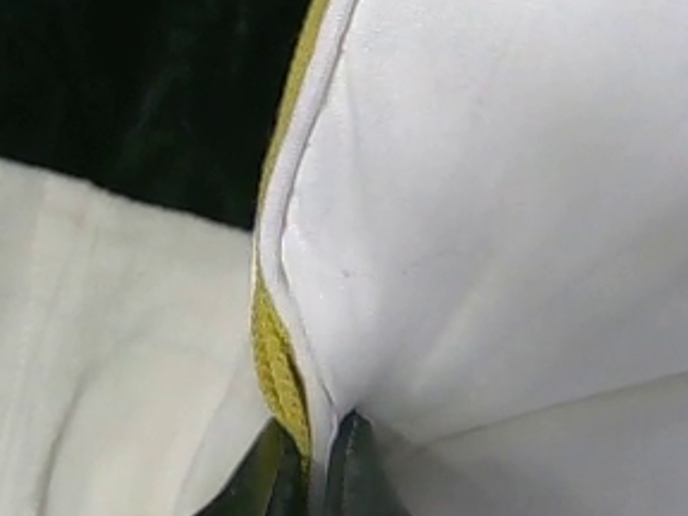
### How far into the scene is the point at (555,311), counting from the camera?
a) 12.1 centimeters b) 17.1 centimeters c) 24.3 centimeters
b) 17.1 centimeters

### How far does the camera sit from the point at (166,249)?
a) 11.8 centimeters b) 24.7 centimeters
b) 24.7 centimeters

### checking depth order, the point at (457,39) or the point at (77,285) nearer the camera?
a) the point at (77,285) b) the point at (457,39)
b) the point at (457,39)

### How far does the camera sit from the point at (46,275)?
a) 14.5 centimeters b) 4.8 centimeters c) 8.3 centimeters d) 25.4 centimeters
d) 25.4 centimeters

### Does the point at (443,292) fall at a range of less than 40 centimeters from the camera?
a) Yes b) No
a) Yes

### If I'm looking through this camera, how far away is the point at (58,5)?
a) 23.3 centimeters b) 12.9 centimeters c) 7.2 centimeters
a) 23.3 centimeters

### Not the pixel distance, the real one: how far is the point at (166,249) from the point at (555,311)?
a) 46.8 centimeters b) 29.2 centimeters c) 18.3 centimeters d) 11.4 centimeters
d) 11.4 centimeters

